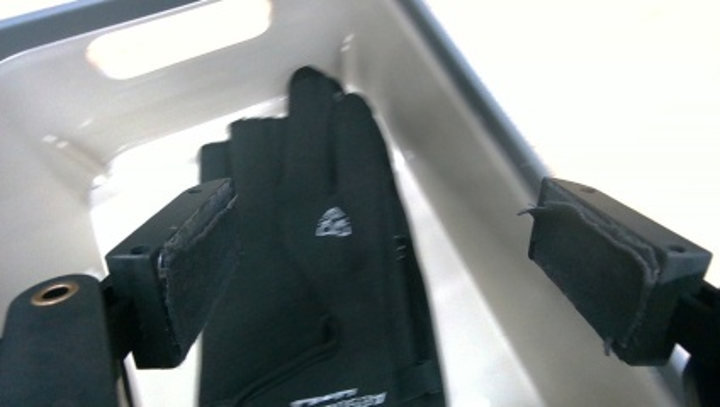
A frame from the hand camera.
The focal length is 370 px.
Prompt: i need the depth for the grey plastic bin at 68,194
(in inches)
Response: The camera is separated from the grey plastic bin at 68,194 by 7.9 inches.

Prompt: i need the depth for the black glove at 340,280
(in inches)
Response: The camera is separated from the black glove at 340,280 by 7.4 inches.

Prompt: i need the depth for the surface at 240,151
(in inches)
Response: The camera is separated from the surface at 240,151 by 8.6 inches.

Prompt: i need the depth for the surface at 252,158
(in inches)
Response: The camera is separated from the surface at 252,158 by 8.6 inches.

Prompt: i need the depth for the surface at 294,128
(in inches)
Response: The camera is separated from the surface at 294,128 by 8.8 inches.

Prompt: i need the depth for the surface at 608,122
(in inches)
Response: The camera is separated from the surface at 608,122 by 9.8 inches.

